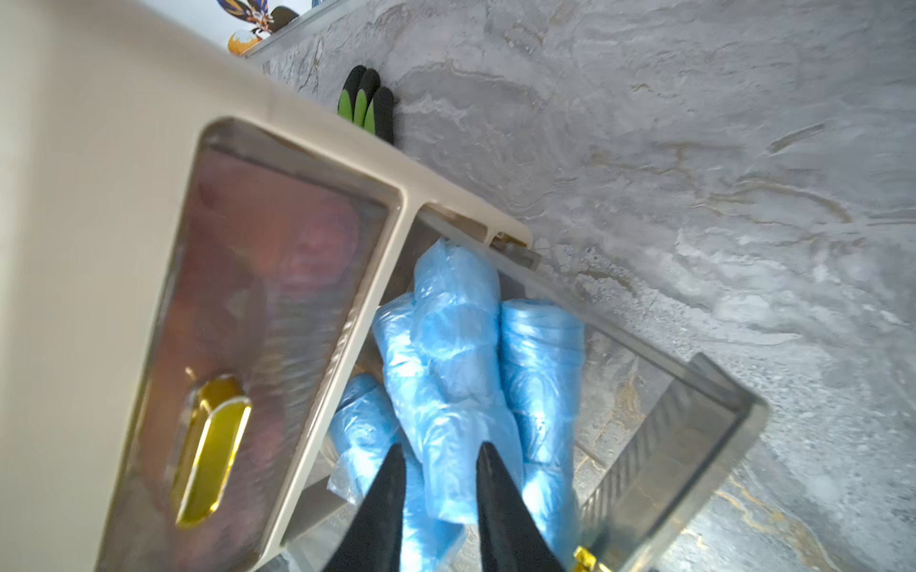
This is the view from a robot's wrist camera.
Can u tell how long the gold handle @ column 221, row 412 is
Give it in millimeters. Approximately 49 mm.
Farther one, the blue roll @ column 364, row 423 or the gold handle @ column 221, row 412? The more distant is the blue roll.
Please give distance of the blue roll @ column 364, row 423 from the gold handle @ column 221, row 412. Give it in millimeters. About 99 mm.
